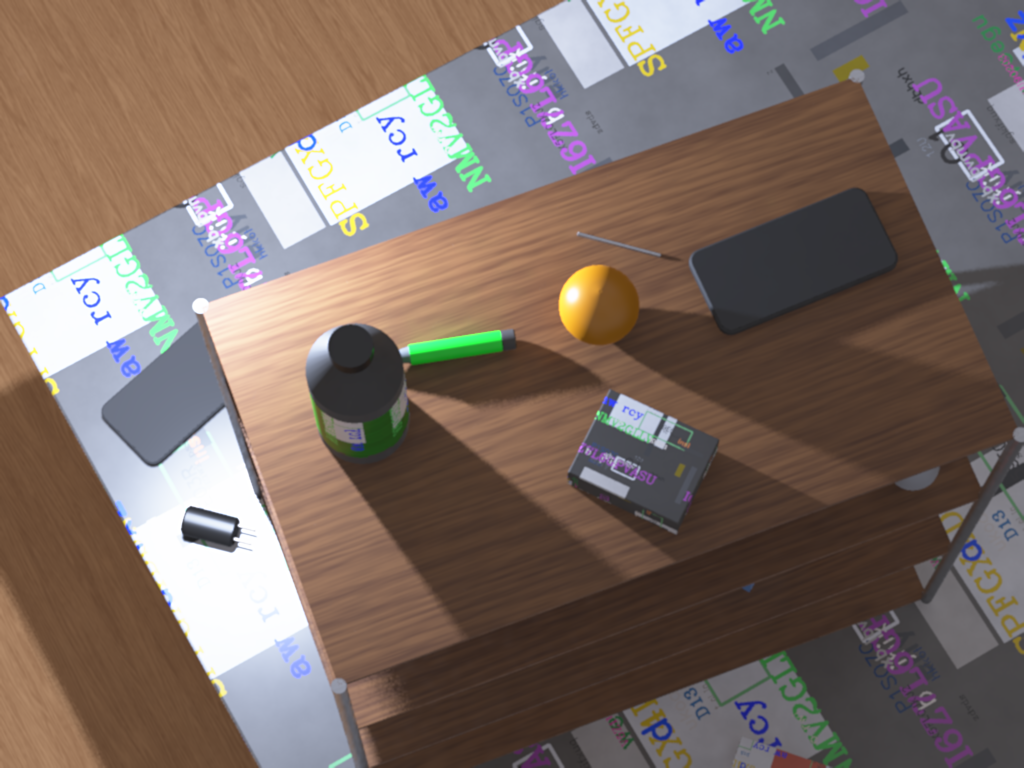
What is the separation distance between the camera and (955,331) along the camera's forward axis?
197.7 centimetres

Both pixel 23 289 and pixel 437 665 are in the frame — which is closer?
pixel 437 665

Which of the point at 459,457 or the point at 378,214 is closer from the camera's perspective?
the point at 459,457

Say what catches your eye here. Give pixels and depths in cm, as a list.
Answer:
- box [642,461]: 191.8 cm

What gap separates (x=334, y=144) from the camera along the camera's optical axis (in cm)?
254.0

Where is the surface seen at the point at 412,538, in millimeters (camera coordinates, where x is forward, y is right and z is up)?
(1929, -69, -108)

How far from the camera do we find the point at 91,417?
8.061 ft

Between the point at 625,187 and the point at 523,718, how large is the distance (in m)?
0.560

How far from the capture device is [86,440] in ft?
8.039

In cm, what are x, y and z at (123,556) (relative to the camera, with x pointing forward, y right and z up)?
(310.8, -43.7, -19.4)

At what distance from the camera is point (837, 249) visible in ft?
6.523

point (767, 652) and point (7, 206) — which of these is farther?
point (7, 206)

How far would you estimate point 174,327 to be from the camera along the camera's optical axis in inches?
97.78

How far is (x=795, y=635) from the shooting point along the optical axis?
7.835 feet

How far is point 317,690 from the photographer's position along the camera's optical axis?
93.65 inches

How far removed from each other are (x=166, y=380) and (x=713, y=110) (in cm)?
56.0

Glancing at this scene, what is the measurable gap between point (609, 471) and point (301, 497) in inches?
8.56

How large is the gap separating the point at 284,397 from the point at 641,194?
299 millimetres
